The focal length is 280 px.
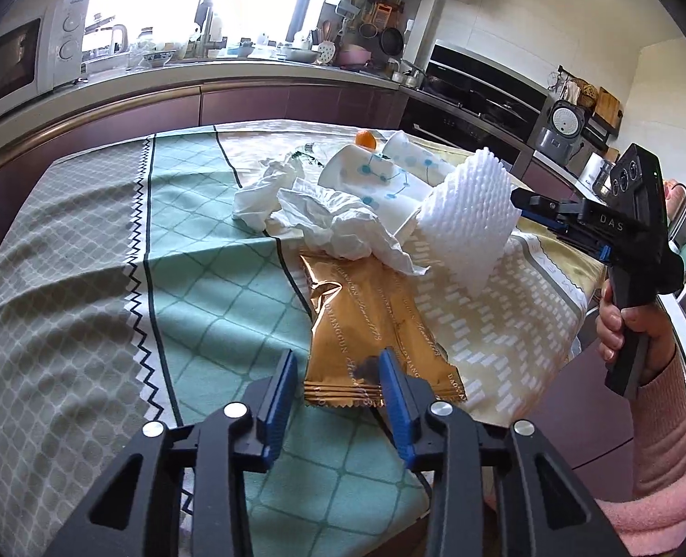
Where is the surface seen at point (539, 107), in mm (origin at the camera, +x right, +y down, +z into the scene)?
(1386, -1211, 1358)

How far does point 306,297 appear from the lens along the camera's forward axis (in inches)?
6.37

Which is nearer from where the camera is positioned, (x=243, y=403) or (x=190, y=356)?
(x=243, y=403)

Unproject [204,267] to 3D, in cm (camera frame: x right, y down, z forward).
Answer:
(-8.1, -0.7, 15.2)

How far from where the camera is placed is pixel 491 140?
4.587 feet

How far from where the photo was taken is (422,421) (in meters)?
0.074

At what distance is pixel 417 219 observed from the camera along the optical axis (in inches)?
7.37

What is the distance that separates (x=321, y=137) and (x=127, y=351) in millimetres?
383

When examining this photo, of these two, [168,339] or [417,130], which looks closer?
[168,339]

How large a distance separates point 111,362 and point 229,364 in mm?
62

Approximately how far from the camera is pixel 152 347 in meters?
0.112

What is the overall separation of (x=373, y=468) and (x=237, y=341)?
0.085 m

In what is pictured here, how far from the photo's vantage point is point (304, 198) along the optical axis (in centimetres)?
15.9

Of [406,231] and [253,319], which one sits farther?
[406,231]

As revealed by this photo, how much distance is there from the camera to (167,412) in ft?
0.307

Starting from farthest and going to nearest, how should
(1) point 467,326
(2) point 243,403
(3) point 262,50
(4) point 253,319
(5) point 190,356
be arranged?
(3) point 262,50
(1) point 467,326
(4) point 253,319
(5) point 190,356
(2) point 243,403

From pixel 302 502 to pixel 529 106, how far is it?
89.11 inches

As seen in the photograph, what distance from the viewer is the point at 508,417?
0.130 metres

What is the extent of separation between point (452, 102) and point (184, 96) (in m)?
1.606

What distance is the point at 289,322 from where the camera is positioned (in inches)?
5.76

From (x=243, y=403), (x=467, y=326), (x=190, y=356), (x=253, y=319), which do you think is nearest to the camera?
(x=243, y=403)

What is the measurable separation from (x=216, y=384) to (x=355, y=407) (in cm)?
6.4

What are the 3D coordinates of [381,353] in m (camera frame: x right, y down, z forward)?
(0.017, 0.032, 0.118)
